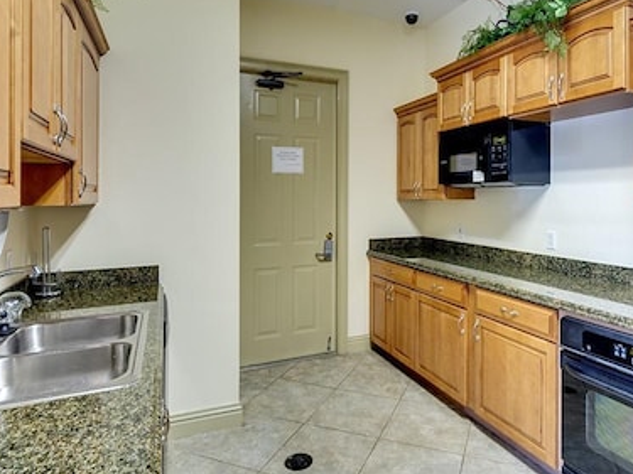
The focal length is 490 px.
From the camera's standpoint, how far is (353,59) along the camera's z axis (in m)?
4.27

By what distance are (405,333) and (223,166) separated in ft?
5.95

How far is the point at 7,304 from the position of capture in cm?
190

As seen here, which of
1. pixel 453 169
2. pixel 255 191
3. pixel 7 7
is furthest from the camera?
pixel 255 191

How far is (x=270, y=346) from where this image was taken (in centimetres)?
415

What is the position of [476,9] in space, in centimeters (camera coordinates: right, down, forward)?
(123, -172, 380)

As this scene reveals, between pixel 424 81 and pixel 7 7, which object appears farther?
pixel 424 81

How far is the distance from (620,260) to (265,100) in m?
2.83

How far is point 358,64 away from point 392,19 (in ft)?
1.66

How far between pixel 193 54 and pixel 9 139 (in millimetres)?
1896

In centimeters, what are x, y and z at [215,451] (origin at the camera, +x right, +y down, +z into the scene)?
(-55, 119, 270)

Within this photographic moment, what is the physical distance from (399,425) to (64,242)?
216cm

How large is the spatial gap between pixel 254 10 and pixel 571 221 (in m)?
2.80

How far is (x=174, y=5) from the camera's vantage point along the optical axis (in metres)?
2.90

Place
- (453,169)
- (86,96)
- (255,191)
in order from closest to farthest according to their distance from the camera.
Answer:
(86,96) → (453,169) → (255,191)

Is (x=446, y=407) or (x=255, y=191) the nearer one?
(x=446, y=407)

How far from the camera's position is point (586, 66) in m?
2.28

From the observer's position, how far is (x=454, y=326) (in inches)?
119

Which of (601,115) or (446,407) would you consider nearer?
(601,115)

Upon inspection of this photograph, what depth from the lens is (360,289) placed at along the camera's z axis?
4.34m

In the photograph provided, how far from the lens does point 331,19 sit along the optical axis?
4.19m

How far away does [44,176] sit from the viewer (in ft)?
6.88

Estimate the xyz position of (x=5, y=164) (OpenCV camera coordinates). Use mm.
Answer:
(-692, -158, 1182)
